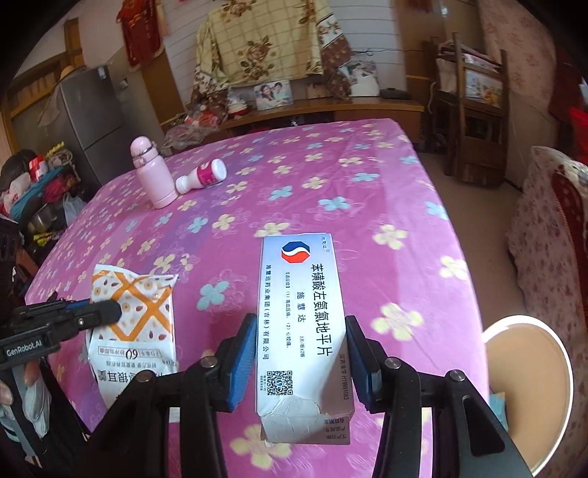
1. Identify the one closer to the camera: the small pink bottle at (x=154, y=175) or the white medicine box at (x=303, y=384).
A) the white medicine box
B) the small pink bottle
A
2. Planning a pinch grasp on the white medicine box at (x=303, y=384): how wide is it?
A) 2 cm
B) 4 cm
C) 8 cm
B
